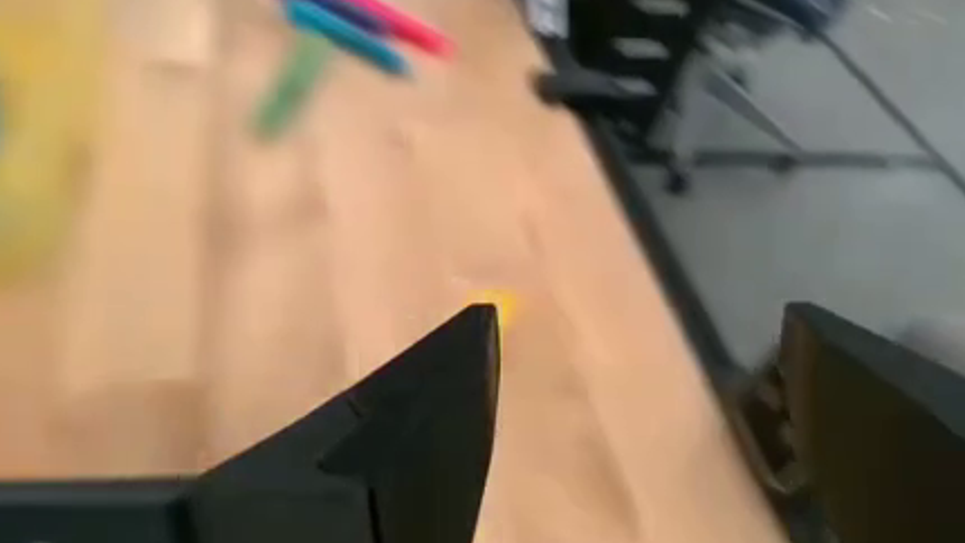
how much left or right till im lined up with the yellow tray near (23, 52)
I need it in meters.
0.274 meters left
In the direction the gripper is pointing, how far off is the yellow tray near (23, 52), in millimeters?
249 millimeters
